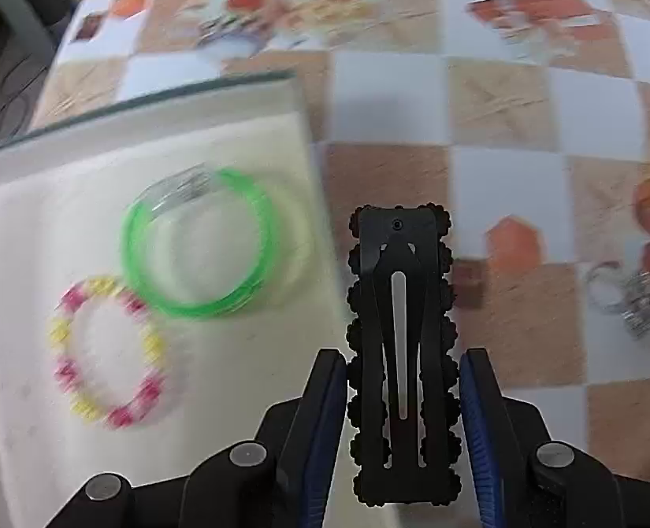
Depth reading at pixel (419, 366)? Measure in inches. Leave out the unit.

4.8

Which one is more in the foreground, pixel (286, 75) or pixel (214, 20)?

pixel (286, 75)

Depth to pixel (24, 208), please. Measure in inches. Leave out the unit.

9.9

